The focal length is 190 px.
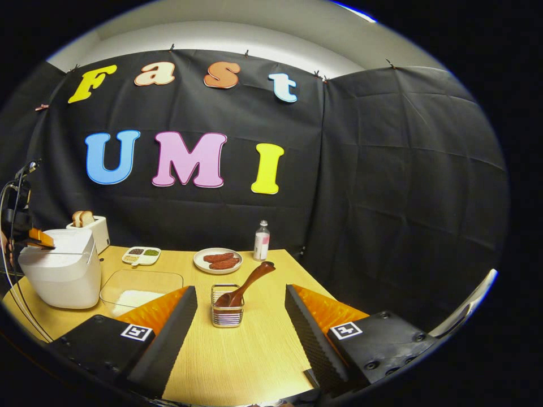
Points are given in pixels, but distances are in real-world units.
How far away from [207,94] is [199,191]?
2.018 ft

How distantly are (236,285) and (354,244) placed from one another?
733 mm

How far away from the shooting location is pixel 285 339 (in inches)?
12.31

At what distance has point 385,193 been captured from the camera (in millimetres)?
799

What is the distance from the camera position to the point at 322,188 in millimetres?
1101

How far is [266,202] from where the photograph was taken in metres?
1.01

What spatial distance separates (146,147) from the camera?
69.4 cm

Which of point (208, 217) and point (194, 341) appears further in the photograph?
point (208, 217)

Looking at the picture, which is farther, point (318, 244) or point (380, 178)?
point (318, 244)

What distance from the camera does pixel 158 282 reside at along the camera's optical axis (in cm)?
44.3

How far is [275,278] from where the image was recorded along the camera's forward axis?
1.986 ft

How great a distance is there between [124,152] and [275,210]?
897 millimetres

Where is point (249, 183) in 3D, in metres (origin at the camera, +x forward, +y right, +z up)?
(0.950, -0.113, 0.120)

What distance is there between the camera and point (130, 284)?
0.38 metres

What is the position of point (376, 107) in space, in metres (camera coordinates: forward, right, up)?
(0.800, 0.661, 0.636)

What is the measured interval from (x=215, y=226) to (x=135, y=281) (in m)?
0.54

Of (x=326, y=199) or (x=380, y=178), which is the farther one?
(x=326, y=199)
